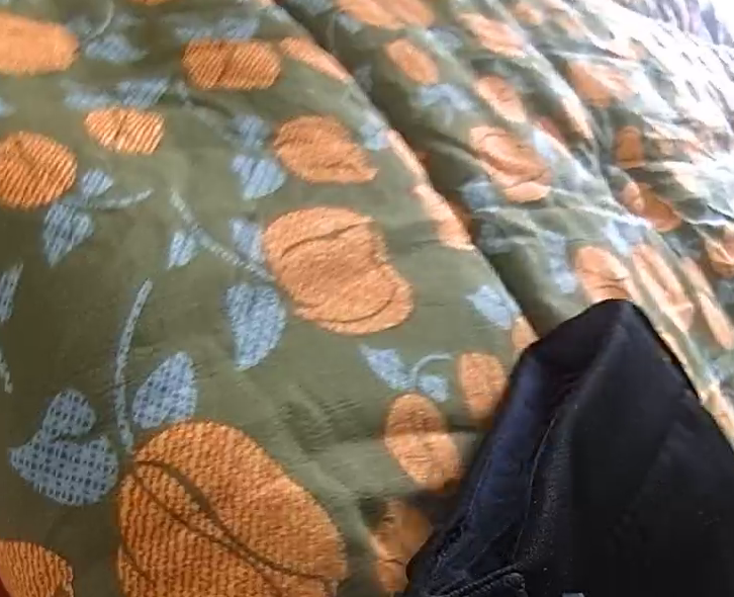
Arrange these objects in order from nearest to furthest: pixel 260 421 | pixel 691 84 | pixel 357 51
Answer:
1. pixel 260 421
2. pixel 357 51
3. pixel 691 84

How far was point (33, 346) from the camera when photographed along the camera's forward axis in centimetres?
12.1

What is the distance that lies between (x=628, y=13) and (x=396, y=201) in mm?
561

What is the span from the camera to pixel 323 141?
21.8 cm

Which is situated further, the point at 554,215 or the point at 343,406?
the point at 554,215

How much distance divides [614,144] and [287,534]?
35.7 centimetres

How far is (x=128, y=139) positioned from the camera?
0.558 ft

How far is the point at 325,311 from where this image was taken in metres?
0.171

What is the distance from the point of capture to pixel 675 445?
0.515 ft

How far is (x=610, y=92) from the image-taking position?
0.419 m

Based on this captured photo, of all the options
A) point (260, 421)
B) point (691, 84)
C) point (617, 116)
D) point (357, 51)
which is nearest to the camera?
point (260, 421)

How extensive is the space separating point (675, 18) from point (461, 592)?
3.146 feet

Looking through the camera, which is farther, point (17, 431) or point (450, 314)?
point (450, 314)

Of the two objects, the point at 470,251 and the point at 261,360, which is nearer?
the point at 261,360

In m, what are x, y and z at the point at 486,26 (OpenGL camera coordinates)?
(0.067, 0.178, -0.372)

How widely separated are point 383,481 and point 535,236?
15.1cm

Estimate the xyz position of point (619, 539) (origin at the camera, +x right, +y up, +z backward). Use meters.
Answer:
(0.059, -0.056, -0.131)

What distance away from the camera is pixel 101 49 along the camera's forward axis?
207 mm

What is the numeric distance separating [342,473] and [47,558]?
7.1 cm

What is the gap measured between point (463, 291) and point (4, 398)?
0.484 ft

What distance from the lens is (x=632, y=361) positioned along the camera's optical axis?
0.540ft

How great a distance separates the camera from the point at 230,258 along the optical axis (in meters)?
0.161

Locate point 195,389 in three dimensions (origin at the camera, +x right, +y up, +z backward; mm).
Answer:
(-38, -18, -134)
